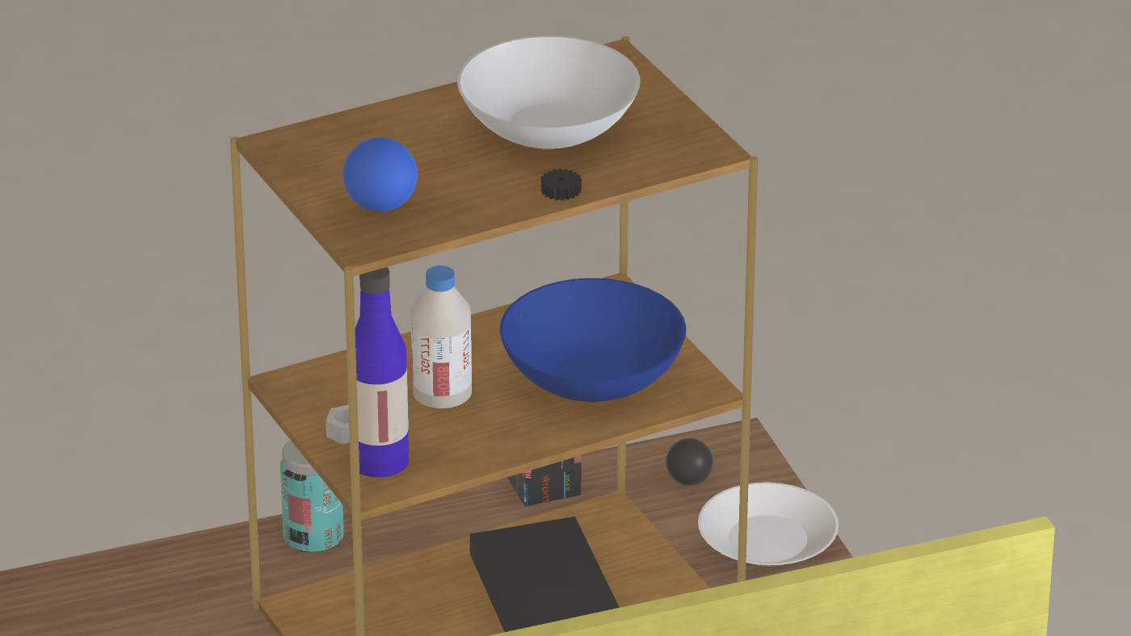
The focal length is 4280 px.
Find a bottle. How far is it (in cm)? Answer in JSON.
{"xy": [380, 381], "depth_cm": 431.1}
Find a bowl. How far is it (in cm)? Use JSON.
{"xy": [548, 89], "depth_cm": 442.8}
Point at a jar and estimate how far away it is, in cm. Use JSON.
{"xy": [308, 505], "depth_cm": 473.6}
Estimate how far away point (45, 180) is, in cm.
716.1
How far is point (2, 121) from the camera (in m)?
7.321
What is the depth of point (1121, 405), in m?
6.608
